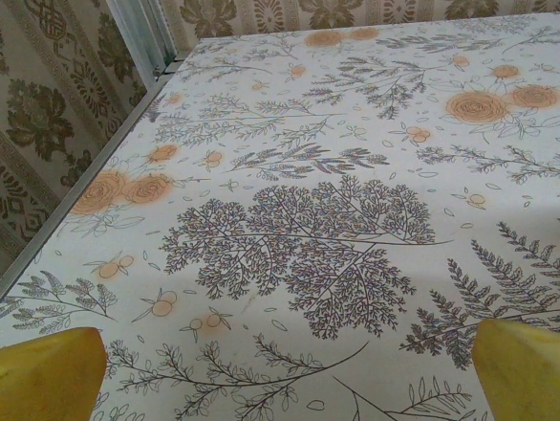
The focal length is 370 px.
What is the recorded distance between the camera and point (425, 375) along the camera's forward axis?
0.498 ft

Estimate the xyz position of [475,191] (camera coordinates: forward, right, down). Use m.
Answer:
(0.212, 0.112, -0.011)

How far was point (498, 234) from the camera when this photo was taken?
191 mm

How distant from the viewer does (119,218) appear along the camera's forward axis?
24.5 cm

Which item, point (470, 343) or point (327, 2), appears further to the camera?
point (327, 2)

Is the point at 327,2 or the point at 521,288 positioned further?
the point at 327,2

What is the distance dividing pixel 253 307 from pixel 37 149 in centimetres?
26.4

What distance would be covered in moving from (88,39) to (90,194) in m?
0.202

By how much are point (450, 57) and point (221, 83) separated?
0.205 metres

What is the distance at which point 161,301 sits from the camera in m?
0.196

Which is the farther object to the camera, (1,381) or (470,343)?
(470,343)

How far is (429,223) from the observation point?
0.665 ft

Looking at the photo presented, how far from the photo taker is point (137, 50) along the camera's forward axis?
433mm

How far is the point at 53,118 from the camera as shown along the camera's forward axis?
0.339m

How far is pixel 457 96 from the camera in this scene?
0.910 feet

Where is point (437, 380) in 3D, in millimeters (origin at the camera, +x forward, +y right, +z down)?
(150, 64, 69)
